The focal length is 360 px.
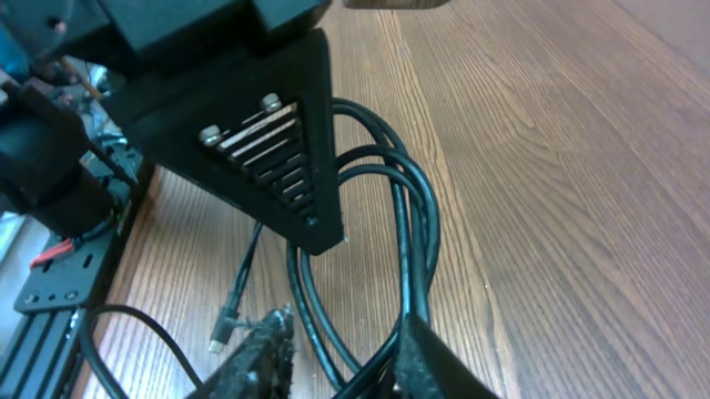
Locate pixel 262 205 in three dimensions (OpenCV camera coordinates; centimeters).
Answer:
(-3.1, 0.3, 12.6)

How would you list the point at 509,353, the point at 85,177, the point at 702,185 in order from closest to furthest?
the point at 509,353, the point at 85,177, the point at 702,185

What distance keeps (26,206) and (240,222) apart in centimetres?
18.3

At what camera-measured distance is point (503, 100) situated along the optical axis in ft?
1.587

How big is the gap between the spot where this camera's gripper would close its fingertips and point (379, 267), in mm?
255

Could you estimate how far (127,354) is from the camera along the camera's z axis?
0.316 meters

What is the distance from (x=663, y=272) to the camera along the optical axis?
319 millimetres

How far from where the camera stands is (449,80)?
0.523m

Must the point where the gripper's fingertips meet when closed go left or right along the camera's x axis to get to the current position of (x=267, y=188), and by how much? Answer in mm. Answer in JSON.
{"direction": "left", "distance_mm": 29}

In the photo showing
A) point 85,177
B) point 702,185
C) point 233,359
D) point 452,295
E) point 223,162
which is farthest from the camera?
point 702,185

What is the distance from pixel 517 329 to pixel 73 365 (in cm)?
38.0

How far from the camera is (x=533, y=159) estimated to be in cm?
41.4

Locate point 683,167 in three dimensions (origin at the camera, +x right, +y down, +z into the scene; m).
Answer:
(0.361, -0.032, 0.388)

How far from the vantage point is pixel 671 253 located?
329 mm

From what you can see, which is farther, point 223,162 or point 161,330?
point 161,330

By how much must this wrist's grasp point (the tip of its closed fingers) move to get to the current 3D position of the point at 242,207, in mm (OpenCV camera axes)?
(-38, -31, 30)

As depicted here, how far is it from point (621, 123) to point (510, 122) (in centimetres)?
13.0

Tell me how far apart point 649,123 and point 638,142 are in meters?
0.040

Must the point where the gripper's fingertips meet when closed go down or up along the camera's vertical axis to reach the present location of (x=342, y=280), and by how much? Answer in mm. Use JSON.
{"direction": "down", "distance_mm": 44}

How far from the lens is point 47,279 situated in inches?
13.54

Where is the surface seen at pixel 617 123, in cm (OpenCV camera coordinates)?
(32.6, -9.1, 43.8)

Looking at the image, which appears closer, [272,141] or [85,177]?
[272,141]

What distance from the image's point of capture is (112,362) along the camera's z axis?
1.023ft

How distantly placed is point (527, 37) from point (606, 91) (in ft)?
0.537

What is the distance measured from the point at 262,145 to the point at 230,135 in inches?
0.43

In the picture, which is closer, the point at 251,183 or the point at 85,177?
the point at 251,183

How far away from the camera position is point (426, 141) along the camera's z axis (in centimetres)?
44.8
